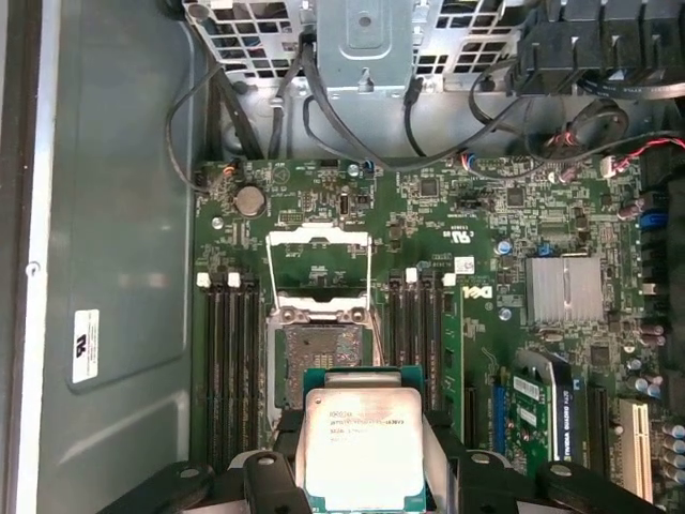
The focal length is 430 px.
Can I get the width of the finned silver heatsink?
0.047 meters
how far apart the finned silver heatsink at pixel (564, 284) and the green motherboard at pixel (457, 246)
0.072 meters
